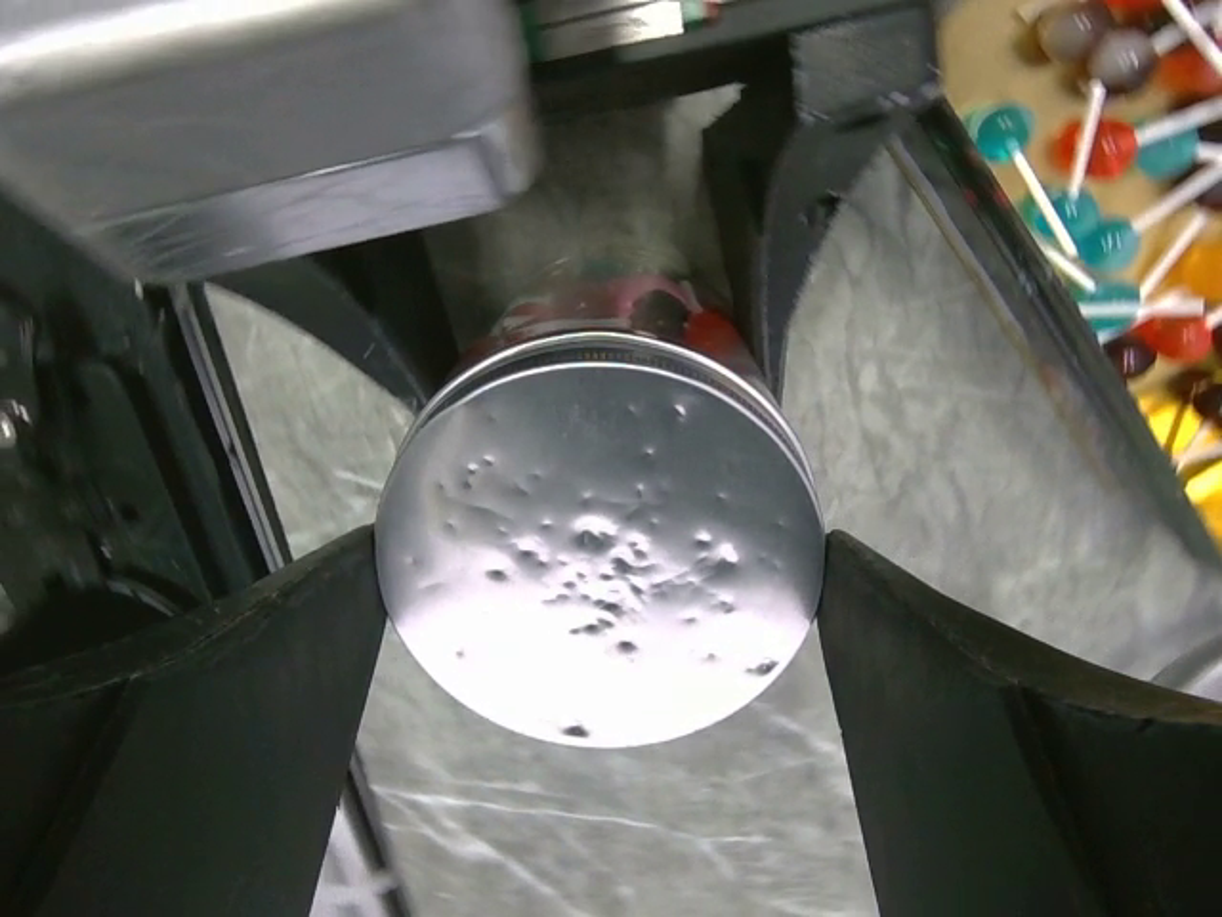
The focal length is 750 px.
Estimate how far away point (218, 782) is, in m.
0.087
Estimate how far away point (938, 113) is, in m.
0.149
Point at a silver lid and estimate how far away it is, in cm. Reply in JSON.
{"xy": [600, 526], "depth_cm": 13.2}
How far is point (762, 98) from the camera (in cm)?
12.8
